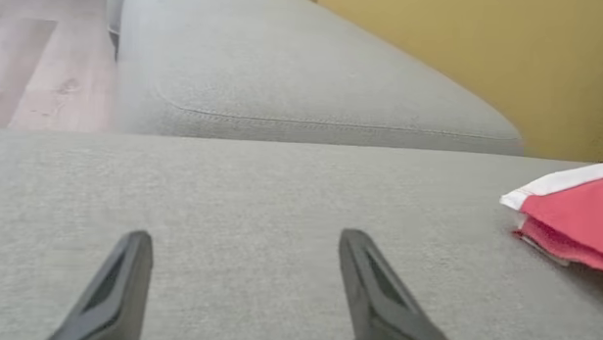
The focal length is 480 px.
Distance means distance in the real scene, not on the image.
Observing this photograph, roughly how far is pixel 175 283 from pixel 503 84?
2.506 feet

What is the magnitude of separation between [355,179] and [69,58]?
1584mm

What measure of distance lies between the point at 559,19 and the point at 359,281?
2.604 feet

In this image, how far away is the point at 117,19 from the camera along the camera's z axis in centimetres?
159.2

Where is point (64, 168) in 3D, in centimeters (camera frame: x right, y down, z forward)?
(-14.4, -0.2, 27.7)

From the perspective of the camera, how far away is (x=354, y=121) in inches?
23.97

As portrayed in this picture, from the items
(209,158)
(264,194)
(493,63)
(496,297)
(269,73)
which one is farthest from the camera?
(493,63)

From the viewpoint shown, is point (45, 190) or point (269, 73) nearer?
point (45, 190)

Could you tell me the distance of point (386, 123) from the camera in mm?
625

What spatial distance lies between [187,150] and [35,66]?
1.414m

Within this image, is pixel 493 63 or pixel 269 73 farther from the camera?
pixel 493 63

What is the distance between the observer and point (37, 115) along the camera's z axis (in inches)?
46.30

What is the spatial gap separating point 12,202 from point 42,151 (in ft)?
0.245

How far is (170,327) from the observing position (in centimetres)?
17.9

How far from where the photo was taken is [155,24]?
2.700 ft

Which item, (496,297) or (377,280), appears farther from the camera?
(496,297)

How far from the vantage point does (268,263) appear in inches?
8.98

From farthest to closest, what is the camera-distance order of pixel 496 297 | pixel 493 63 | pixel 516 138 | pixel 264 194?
1. pixel 493 63
2. pixel 516 138
3. pixel 264 194
4. pixel 496 297

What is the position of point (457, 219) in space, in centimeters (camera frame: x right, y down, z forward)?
(9.7, 3.2, 31.1)

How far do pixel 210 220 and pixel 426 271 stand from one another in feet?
0.375

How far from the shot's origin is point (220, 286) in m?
0.207

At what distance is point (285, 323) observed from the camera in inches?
7.67

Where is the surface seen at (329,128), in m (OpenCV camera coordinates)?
(0.032, -0.049, 0.593)
